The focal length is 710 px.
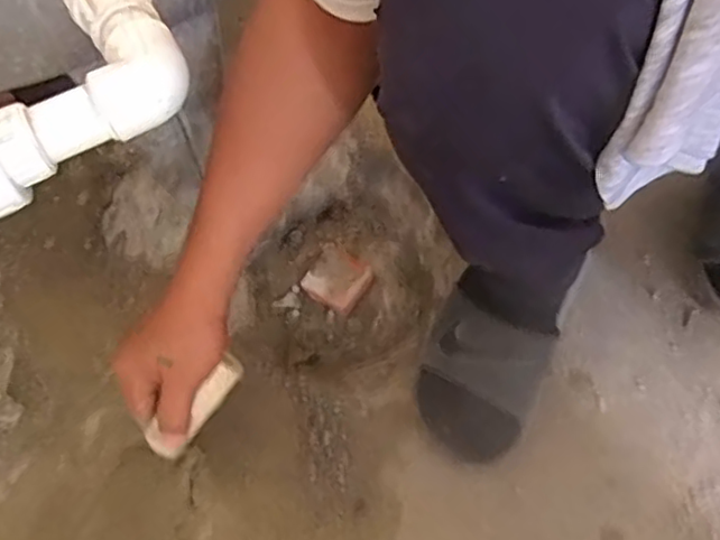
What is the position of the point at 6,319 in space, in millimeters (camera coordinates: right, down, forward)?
(-349, 49, 695)

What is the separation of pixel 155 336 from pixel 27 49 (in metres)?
0.218

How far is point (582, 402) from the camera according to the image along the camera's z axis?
623 mm

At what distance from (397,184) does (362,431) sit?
0.910ft

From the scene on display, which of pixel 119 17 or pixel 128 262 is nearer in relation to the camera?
pixel 119 17

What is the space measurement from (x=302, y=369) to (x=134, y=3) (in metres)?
0.368

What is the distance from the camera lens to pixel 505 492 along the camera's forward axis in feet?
1.928

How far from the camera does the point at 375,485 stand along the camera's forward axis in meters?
0.594

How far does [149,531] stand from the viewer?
1.926ft

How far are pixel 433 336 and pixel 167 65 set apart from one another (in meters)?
0.324

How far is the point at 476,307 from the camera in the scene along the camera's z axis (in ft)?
1.994

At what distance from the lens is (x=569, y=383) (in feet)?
2.085

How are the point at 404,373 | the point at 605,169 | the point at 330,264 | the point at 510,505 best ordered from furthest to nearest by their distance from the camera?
the point at 330,264 → the point at 404,373 → the point at 510,505 → the point at 605,169

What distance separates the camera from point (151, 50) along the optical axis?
396 mm

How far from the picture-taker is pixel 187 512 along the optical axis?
59.1 cm

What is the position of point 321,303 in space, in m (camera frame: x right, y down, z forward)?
(-0.040, 0.034, 0.735)

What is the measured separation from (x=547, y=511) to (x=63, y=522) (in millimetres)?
405

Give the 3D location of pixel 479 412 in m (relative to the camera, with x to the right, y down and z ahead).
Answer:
(0.101, 0.121, 0.599)

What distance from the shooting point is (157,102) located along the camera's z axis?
0.396 meters

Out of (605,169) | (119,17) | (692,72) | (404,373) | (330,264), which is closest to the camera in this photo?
(692,72)

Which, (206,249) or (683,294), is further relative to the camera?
(683,294)

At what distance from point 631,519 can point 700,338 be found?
0.579ft

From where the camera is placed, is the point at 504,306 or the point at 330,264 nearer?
the point at 504,306
